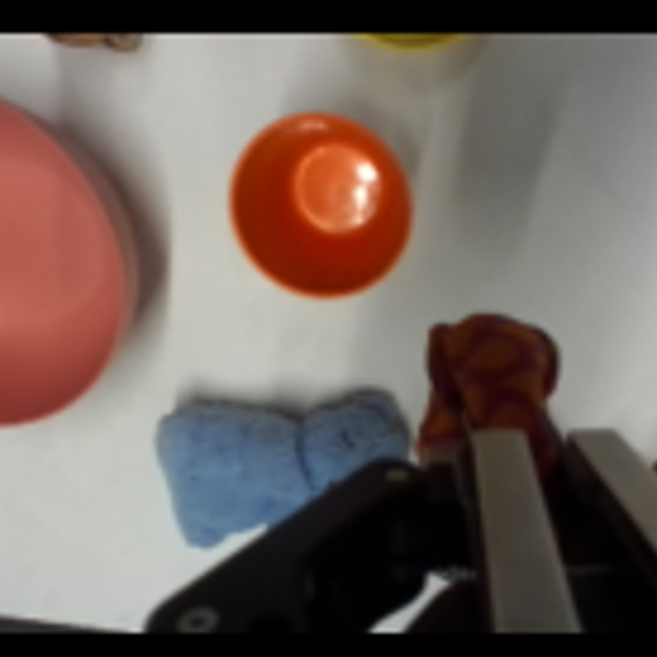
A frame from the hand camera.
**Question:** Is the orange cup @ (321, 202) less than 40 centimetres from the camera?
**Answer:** Yes.

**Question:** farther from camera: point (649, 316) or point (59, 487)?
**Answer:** Point (59, 487).

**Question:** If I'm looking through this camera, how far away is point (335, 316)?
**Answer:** 34.2 centimetres.

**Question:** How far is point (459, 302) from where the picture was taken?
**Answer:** 32.8 centimetres.

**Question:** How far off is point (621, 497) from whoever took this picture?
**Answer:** 8.8 centimetres.

